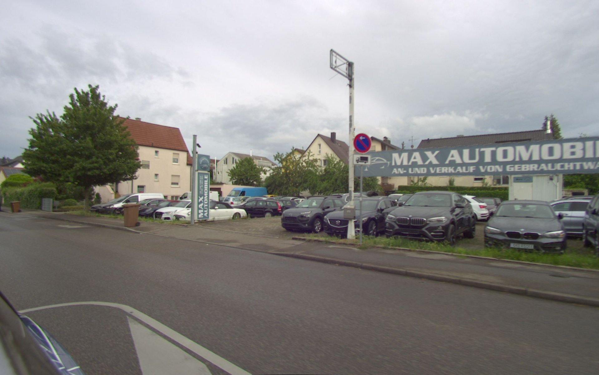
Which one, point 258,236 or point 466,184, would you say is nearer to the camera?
point 258,236

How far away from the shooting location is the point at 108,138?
71.3ft

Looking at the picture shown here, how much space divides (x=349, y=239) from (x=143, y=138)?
36.5 m

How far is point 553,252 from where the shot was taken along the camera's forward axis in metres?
7.16

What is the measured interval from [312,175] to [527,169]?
29.1m

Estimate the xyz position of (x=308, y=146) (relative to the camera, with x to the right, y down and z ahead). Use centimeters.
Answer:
(190, -537, 4336)

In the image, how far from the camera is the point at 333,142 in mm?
43973

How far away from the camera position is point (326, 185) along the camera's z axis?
110 feet

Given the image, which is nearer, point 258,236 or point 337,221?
point 337,221

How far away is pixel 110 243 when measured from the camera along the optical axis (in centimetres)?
1027

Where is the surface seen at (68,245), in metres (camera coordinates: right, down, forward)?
(-7.25, 1.83, 9.98)

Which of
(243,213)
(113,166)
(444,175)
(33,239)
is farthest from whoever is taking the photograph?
(113,166)

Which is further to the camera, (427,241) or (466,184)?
(466,184)

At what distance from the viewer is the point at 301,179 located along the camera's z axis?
3909 centimetres

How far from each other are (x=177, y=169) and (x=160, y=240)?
103 feet

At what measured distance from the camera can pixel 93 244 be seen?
1014 centimetres

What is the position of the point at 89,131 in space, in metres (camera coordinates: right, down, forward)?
(-14.63, -3.79, 22.15)

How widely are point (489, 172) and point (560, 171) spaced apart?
4.61ft

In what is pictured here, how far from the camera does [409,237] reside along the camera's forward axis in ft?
30.2

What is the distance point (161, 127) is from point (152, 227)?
3167 centimetres

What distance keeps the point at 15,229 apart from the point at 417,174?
1802 centimetres

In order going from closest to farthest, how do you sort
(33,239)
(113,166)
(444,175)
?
(444,175) → (33,239) → (113,166)

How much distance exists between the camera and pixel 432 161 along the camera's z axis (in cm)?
887
